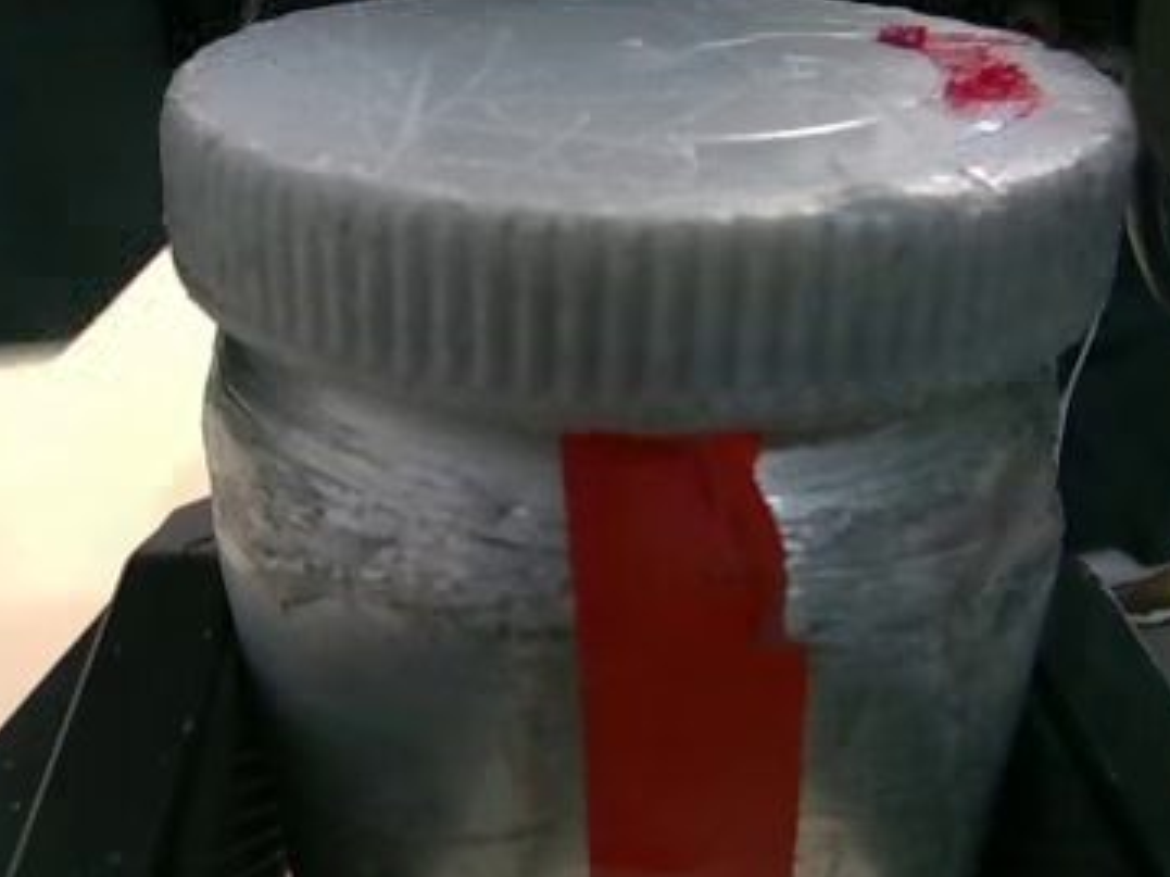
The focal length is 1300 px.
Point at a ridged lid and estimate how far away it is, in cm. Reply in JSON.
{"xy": [585, 207], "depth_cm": 5.2}
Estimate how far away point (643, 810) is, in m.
0.061
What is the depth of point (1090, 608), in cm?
7.1
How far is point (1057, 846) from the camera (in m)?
0.063
